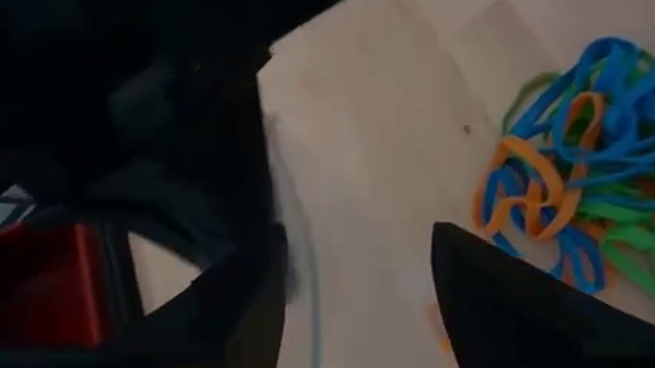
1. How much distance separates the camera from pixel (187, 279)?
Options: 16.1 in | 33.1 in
16.1 in
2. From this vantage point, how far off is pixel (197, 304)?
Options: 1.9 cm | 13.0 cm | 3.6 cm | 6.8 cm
6.8 cm
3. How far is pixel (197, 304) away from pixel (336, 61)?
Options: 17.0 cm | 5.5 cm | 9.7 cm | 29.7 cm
29.7 cm
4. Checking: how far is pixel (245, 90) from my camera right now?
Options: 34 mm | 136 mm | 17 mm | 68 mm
136 mm
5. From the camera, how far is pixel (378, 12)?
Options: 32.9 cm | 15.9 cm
32.9 cm
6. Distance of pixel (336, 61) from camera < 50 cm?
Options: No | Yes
Yes
